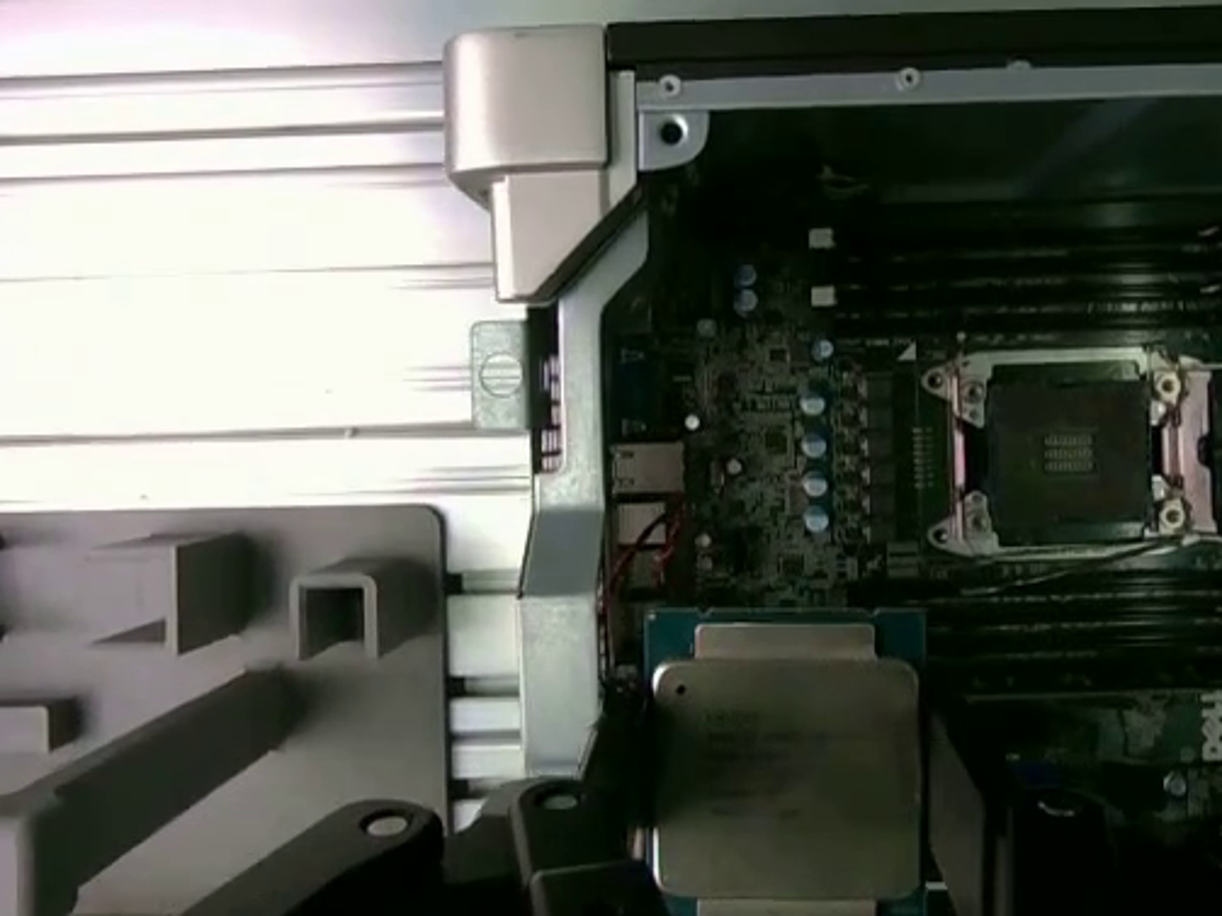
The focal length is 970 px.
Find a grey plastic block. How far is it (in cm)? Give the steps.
Pixel: (195, 577)
Edge pixels: (170, 537), (174, 651)
Span in pixels = √((174 − 170)² + (651 − 537)²) = 114 px
Real span ≈ 3.9 cm
Distance = focal length × real span / span in pixels = 970 × 3.9 / 114 = 33.2 cm
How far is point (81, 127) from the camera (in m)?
0.375
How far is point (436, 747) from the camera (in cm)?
36.3
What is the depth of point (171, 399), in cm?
37.3
